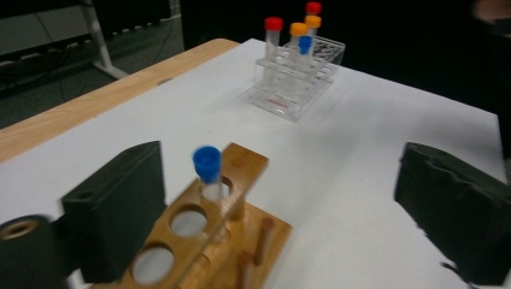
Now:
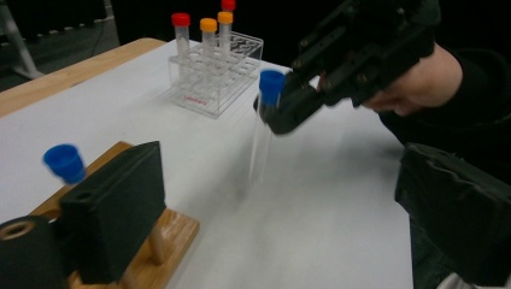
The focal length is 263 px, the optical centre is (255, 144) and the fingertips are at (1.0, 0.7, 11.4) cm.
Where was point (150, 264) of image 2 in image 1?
[250, 263]
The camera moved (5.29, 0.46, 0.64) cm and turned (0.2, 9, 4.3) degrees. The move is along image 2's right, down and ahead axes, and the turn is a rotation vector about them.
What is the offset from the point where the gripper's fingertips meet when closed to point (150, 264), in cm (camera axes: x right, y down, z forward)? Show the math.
Match in image 1: (250, 263)
Lens distortion: small
Corrected for the turn = (250, 263) rotated by (-0.2, -9, -4.3) degrees = (217, 267)
Shift in x = 217 - 150 = 67 px
Pixels from centre = 217 - 255 = -38 px
Depth = (focal length * move right - pixels from centre * move ahead) / shift = (263 * 5.29 - (-38) * 0.64) / 67 = (1391.27 - (-24.32)) / 67 = 1415.59 / 67 = 21.1 cm
Right of the camera = (x - centre x) * depth / focal length = (150 - 255) * 21.1 / 263 = -8.4 cm
Down from the camera = (y - centre y) * depth / focal length = (264 - 144) * 21.1 / 263 = 9.6 cm
From the fingertips = (right, down, depth) - fingertips = (-8.4, 9.6, 21.1) - (1.0, 0.7, 11.4) = (-9.4, 8.9, 9.7) cm
Between the fingers? no
